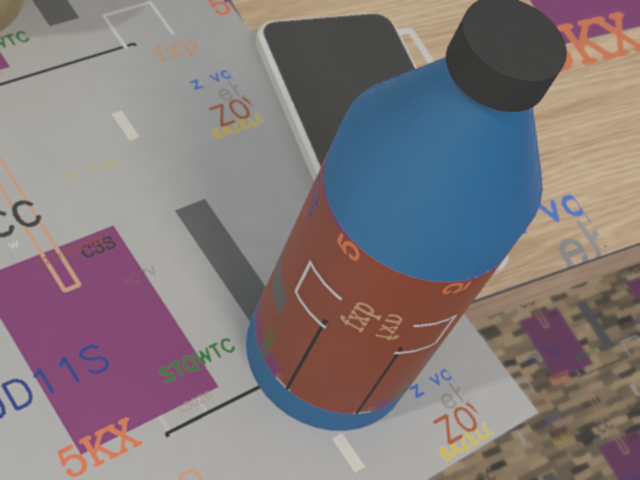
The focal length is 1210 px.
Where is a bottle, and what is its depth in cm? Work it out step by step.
Position in the image: (406, 221)
Edge pixels: (328, 150), (494, 271)
Apparent size = √((494 - 328)² + (271 - 150)²) = 205 px
True size ≈ 6.3 cm
Distance = focal length × true size / apparent size = 1210 × 6.3 / 205 = 37.2 cm
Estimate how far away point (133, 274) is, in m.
0.461
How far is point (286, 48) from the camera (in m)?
0.537
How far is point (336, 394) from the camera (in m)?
0.424
